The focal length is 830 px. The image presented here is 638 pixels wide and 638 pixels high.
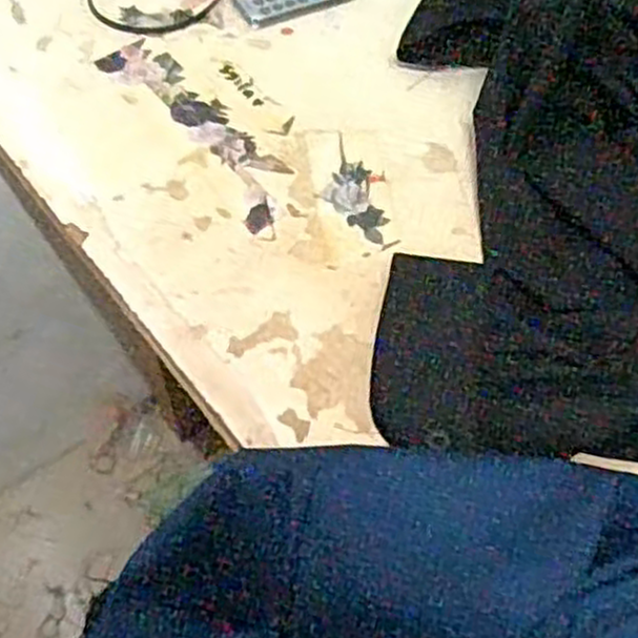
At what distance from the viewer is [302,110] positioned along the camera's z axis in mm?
531

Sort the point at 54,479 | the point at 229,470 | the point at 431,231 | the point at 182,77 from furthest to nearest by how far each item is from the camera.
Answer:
the point at 54,479
the point at 182,77
the point at 431,231
the point at 229,470

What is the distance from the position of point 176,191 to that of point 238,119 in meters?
0.069

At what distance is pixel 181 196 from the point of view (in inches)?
19.39

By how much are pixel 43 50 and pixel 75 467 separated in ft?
2.381

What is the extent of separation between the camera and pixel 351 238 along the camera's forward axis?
1.567ft

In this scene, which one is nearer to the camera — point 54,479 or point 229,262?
point 229,262

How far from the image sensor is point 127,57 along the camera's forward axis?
55.2 cm

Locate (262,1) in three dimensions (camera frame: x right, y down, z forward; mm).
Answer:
(-40, -226, 579)

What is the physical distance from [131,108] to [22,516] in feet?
2.536

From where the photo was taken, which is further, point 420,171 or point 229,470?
point 420,171

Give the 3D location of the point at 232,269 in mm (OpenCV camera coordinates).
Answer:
(-48, -28, 462)

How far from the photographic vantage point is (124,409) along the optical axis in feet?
3.855

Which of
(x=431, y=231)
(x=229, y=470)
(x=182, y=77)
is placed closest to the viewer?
(x=229, y=470)

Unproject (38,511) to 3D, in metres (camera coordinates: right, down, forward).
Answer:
(-0.375, 0.256, 1.141)

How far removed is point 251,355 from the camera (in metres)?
0.434

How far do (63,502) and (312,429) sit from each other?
2.755 ft

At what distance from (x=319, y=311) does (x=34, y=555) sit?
85.7 cm

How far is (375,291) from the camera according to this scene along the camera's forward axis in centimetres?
45.6

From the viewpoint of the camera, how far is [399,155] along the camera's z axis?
0.512 metres

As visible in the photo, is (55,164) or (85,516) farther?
(85,516)

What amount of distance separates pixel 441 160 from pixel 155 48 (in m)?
0.212

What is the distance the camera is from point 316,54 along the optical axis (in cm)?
56.2
